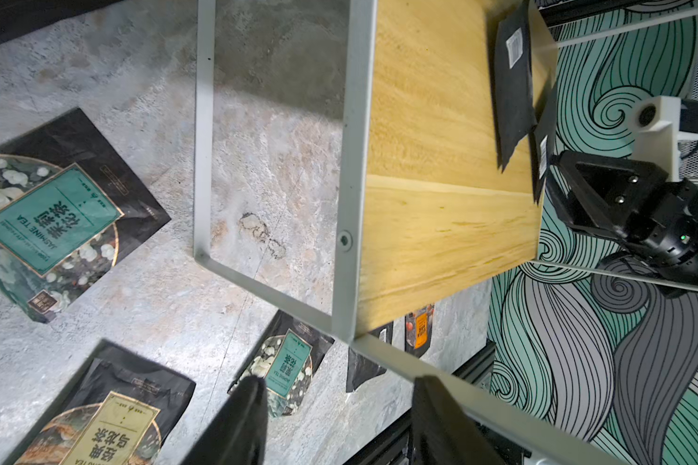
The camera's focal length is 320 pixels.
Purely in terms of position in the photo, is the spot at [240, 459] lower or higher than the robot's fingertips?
lower
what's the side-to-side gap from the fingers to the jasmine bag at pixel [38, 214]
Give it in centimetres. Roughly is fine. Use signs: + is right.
-16
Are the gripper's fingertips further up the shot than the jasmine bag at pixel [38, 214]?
no
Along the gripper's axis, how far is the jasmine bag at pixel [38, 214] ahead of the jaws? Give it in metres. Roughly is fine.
0.09
